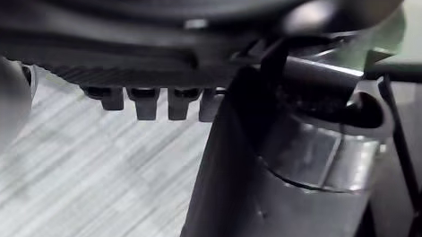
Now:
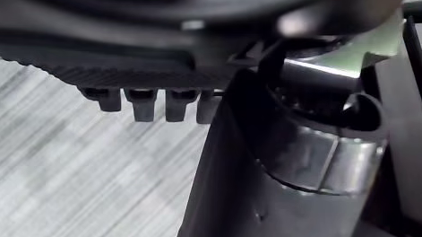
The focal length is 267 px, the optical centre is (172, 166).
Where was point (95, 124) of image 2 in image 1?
[98, 155]
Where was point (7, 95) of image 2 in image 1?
[20, 126]
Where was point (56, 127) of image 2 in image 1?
[62, 156]
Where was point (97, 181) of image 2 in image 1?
[95, 207]
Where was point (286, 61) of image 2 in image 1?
on the gripper
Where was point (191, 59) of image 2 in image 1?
on the gripper
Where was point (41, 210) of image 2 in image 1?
[40, 233]
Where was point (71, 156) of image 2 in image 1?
[73, 183]
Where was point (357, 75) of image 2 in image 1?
on the gripper
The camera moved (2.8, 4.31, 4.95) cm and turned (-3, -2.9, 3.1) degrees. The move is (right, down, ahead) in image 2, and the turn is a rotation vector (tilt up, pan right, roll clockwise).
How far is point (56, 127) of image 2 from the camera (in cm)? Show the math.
Same point in image 1: (62, 156)
Lens distortion: small
With the camera's turn undone = (62, 156) rotated by (3, 2.9, -3.1) degrees = (76, 148)
Shift in y = 148 - 127 = 21 px
Pixels from centre = 148 - 166 = -18 px
Depth = (focal length · move down - pixels from centre · move ahead) / shift = (267 · 4.31 - (-18) · 4.95) / 21 = (1150.77 - (-89.1)) / 21 = 1239.87 / 21 = 59.0 cm
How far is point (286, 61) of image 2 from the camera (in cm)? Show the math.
Same point in image 1: it moves with the camera, so can't triangulate
Depth by eye ≈ 4.9 cm
